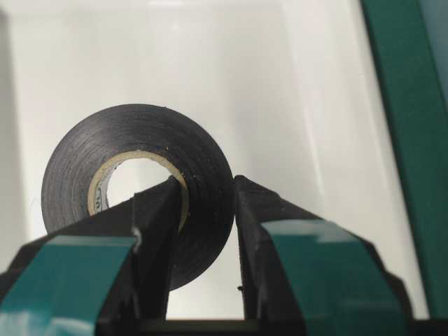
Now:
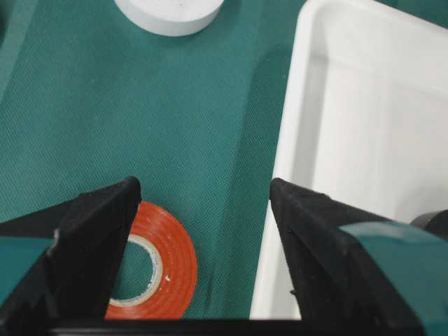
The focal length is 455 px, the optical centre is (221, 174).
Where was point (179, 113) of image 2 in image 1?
out of view
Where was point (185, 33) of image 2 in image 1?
out of view
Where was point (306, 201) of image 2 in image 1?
on the gripper
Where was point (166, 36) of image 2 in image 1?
out of view
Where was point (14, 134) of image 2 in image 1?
out of view
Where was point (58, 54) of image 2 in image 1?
out of view
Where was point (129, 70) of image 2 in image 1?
out of view
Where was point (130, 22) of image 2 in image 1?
out of view
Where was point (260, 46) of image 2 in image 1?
out of view
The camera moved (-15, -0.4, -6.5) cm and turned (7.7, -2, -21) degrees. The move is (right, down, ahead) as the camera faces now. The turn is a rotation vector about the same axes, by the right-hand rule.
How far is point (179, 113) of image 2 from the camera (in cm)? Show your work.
Same point in image 1: out of view, so can't triangulate
Depth by eye ≈ 28.2 cm
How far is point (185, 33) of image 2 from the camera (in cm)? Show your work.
Same point in image 1: out of view, so can't triangulate
Depth by eye ≈ 29.1 cm
